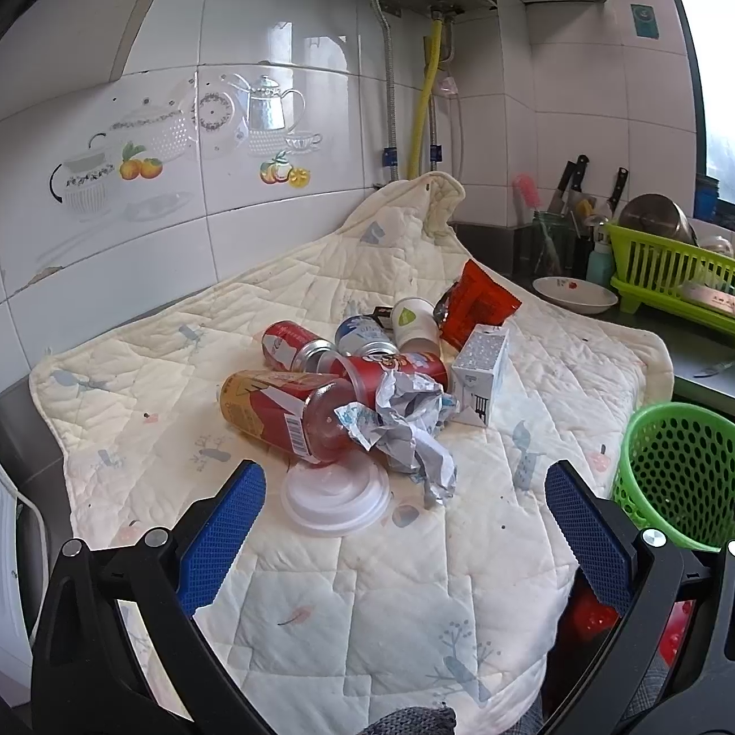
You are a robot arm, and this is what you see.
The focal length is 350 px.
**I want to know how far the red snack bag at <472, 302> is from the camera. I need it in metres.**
0.402

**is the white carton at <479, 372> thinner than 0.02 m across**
no

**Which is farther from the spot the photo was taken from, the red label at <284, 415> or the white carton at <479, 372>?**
white carton

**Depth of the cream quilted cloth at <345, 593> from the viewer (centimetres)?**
19.7

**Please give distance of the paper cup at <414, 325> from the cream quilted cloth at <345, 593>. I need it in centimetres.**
30.6

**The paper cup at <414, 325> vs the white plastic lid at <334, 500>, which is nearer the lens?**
white plastic lid

